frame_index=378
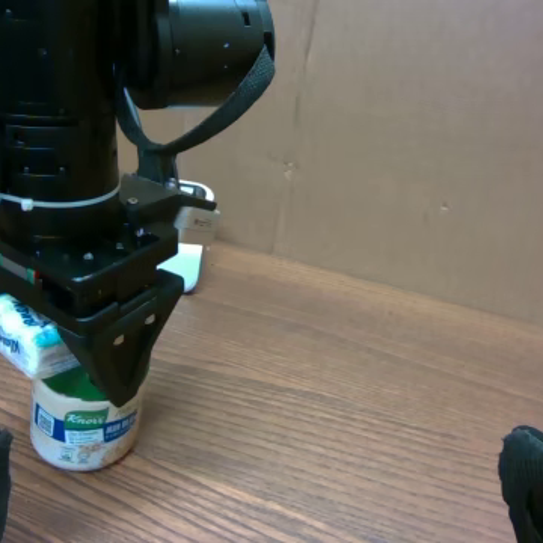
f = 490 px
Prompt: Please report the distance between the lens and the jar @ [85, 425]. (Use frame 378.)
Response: around 271 millimeters

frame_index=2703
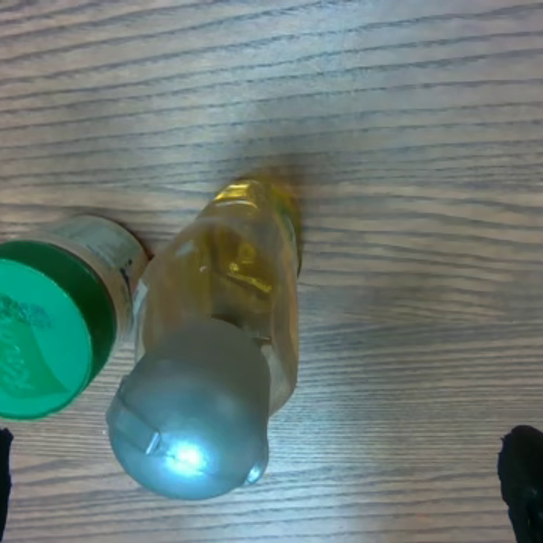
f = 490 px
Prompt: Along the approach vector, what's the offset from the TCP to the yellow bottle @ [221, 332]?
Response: around 18 millimeters

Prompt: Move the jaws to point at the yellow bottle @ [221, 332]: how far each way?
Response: left: 10 millimeters / up: 15 millimeters

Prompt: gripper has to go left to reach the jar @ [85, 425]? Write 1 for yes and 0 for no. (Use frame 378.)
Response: 1

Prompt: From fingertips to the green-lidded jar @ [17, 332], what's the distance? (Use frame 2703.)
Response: around 122 millimeters

